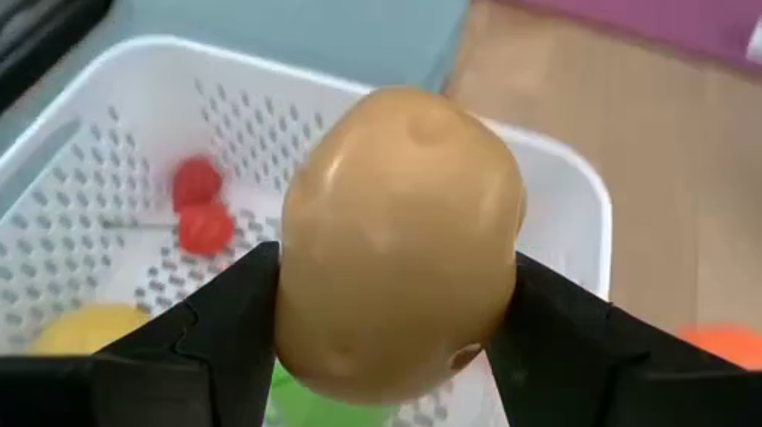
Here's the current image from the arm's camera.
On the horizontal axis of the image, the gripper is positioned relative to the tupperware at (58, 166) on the right.
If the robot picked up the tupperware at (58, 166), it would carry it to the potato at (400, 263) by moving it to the right in the frame.
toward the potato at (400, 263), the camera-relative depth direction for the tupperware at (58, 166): closer
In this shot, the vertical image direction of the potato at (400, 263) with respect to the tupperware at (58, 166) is down.
